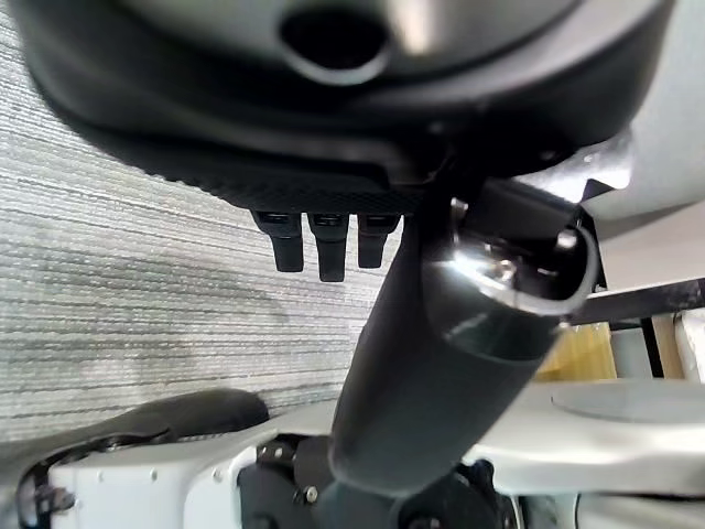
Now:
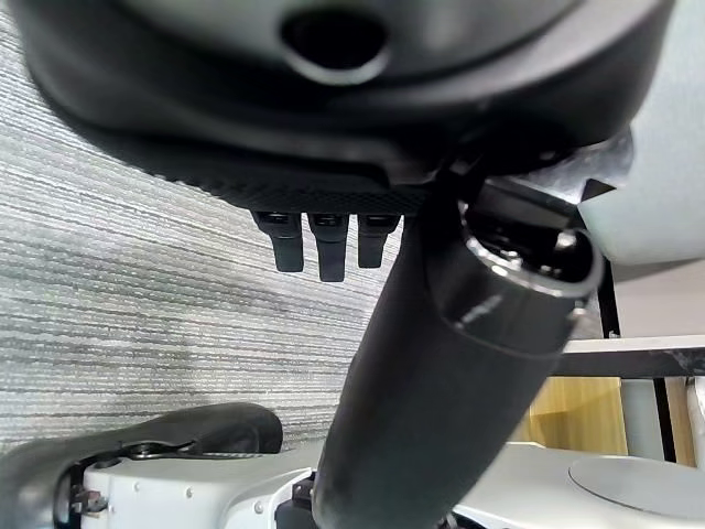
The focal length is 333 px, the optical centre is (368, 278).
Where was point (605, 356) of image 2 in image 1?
[595, 303]
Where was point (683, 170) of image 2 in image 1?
[658, 113]
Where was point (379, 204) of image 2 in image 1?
on the gripper
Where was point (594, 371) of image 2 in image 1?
[580, 320]
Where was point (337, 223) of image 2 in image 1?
on the gripper
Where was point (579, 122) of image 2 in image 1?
on the gripper
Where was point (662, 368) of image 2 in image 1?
[648, 307]
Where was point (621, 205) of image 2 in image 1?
hidden
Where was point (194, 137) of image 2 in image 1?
on the gripper
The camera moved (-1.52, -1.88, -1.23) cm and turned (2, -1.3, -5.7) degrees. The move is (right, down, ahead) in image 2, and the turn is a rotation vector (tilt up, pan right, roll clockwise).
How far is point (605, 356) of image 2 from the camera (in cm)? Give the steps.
Same point in image 1: (595, 303)
Lens distortion: small
Without the rotation = (595, 303) rotated by (-2, 1.3, 5.7) degrees = (603, 338)
Parallax in y = 338 - 356 = -18 px
Pixels from centre = 338 - 278 = 60 px
Depth = (focal length * move down - pixels from centre * move ahead) / parallax = (333 * (-1.88) - 60 * (-1.23)) / (-18) = (-626.04 - (-73.8)) / (-18) = -552.24 / (-18) = 30.7 cm
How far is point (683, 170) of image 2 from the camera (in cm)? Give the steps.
Same point in image 1: (658, 113)
Lens distortion: small
Without the rotation = (658, 113) rotated by (-2, 1.3, 5.7) degrees = (682, 154)
Parallax in y = 154 - 170 = -16 px
Pixels from centre = 154 - 278 = -124 px
Depth = (focal length * move down - pixels from centre * move ahead) / parallax = (333 * (-1.88) - (-124) * (-1.23)) / (-16) = (-626.04 - 152.52) / (-16) = -778.56 / (-16) = 48.7 cm
